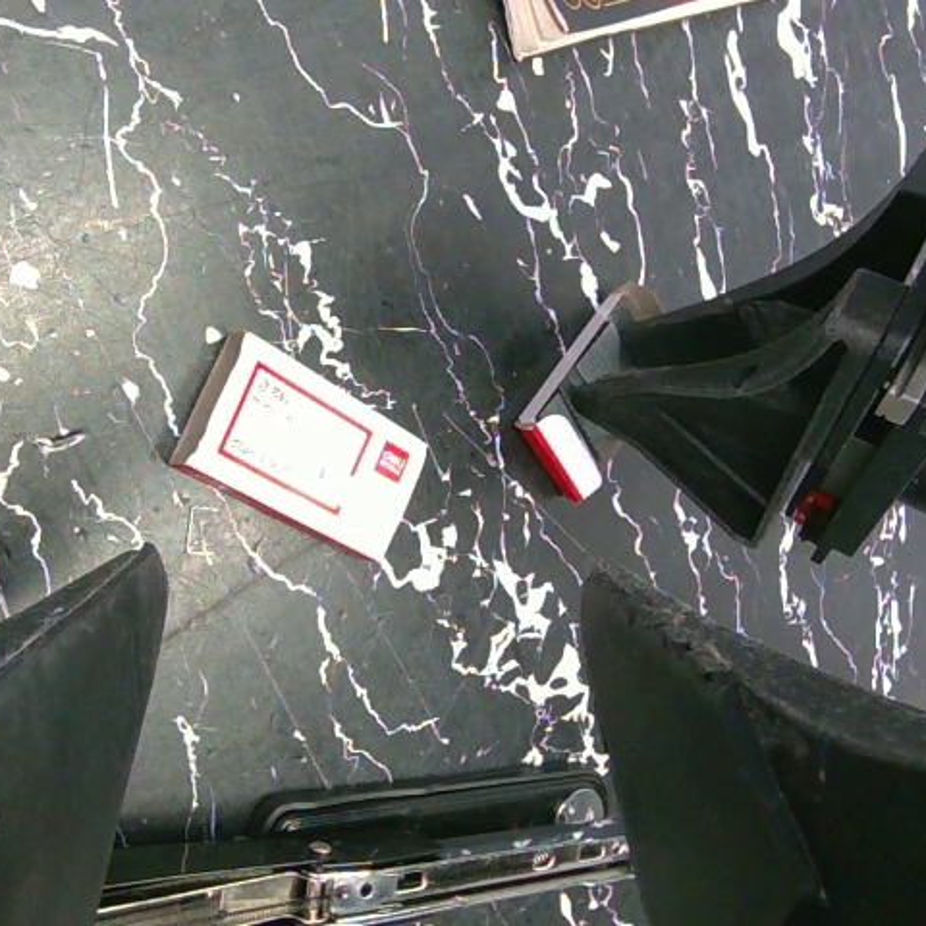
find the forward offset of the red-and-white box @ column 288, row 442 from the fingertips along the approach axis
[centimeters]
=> Roughly 6.8 cm.
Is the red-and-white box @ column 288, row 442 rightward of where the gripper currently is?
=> No.
